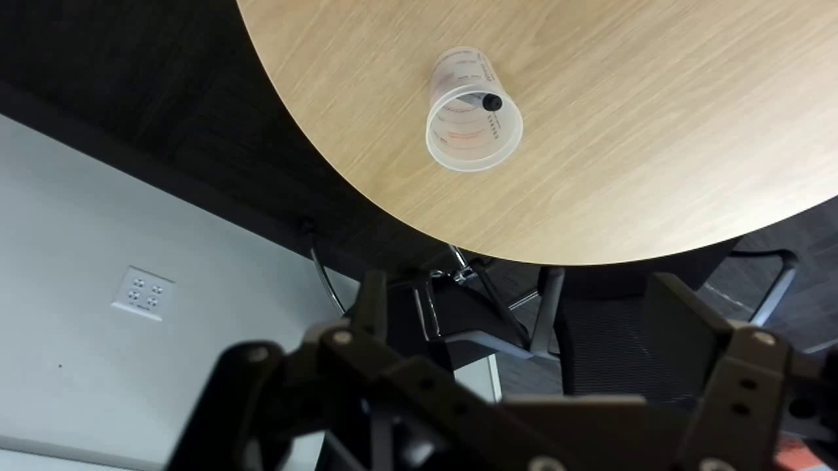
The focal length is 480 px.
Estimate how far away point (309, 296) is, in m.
1.538
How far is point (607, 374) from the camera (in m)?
1.223
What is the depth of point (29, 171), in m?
1.153
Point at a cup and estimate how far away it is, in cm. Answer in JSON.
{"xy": [456, 69], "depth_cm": 46.1}
